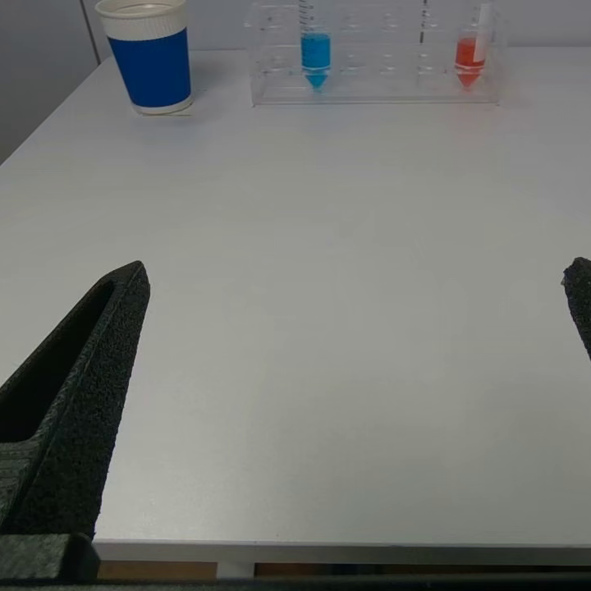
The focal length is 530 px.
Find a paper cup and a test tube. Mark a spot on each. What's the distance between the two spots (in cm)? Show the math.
Paper cup: at (153, 66), depth ≈ 47.0 cm
Test tube: at (313, 34), depth ≈ 49.1 cm
Gap across the image ≈ 14.9 cm
Depth gap = 49.1 - 47.0 = 2.1 cm
Straight-line distance = √(gap across the image² + depth gap²) = √(14.9² + 2.1²) = 15.0 cm
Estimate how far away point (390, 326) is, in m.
0.288
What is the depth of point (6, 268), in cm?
33.5
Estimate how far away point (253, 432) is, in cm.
24.1
